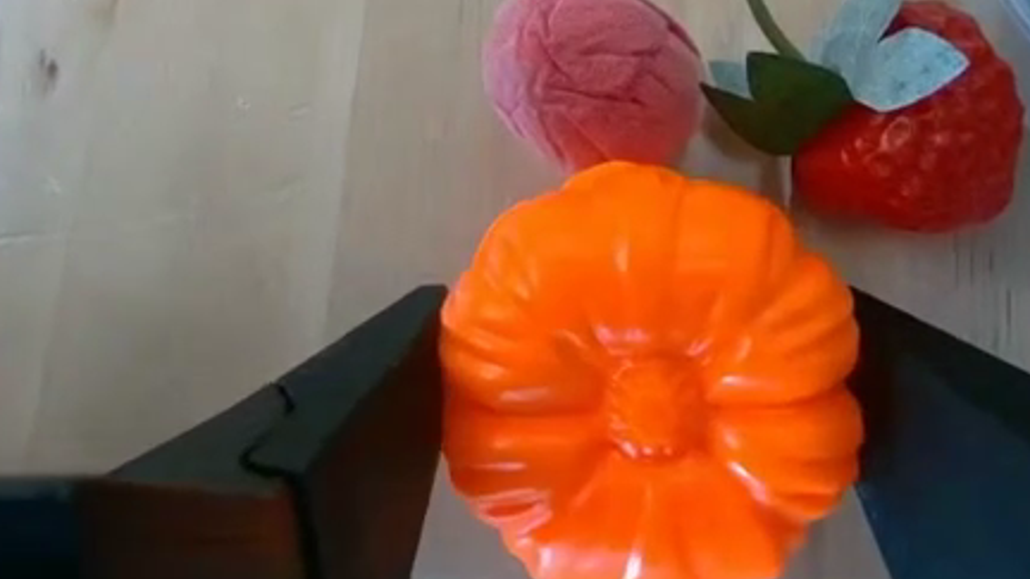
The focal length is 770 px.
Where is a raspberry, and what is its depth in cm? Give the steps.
Position in the image: (592, 67)
Edge pixels: (501, 5), (686, 143)
Apparent size = √((686 - 501)² + (143 - 5)²) = 231 px
Physical size ≈ 3.6 cm
Depth = focal length · physical size / apparent size = 770 · 3.6 / 231 = 12.0 cm
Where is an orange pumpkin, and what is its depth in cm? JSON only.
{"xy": [644, 382], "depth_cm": 8.6}
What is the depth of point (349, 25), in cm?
12.7
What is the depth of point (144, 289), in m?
0.12
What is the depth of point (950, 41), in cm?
10.8
